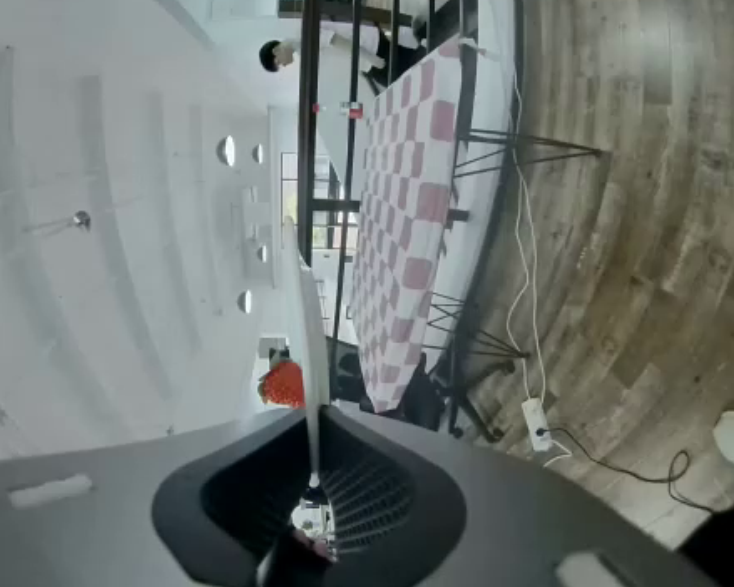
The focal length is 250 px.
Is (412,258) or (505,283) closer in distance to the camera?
(412,258)

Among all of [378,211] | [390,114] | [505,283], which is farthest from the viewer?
[505,283]

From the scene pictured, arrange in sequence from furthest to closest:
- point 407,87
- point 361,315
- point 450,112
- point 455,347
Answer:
point 455,347, point 361,315, point 407,87, point 450,112

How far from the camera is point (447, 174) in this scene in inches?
22.32

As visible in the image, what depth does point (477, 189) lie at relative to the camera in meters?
1.465

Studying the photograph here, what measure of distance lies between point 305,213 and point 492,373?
135.9 centimetres

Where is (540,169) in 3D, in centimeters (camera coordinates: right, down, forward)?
(85.7, -58.1, 107.0)

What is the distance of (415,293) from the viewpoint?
72.0 cm

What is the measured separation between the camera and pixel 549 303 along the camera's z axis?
3.578ft

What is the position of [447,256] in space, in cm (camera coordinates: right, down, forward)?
(58.2, -26.2, 182.6)

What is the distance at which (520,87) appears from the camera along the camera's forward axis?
1047 mm

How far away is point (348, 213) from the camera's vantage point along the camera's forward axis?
1349mm

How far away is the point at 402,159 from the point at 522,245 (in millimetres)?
905

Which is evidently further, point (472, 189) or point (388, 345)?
point (472, 189)

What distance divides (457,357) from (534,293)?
0.644 meters

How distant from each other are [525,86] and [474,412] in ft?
5.857

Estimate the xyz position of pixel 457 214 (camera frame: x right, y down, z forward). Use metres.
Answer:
(0.579, -0.490, 1.565)

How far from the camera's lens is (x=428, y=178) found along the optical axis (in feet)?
1.893

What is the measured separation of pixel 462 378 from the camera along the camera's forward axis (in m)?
1.565

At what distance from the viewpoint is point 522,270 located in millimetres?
1250

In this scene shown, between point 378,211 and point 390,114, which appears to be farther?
point 378,211

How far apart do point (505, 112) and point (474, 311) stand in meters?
1.188

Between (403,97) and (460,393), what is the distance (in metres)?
1.532
